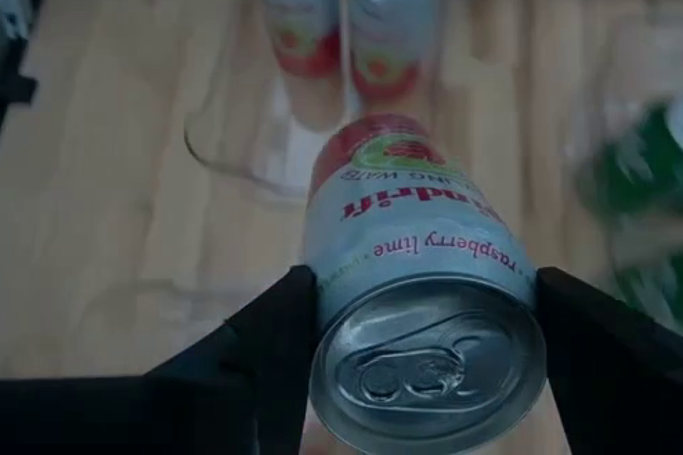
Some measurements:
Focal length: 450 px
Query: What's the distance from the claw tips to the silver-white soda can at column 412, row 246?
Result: ~19 mm.
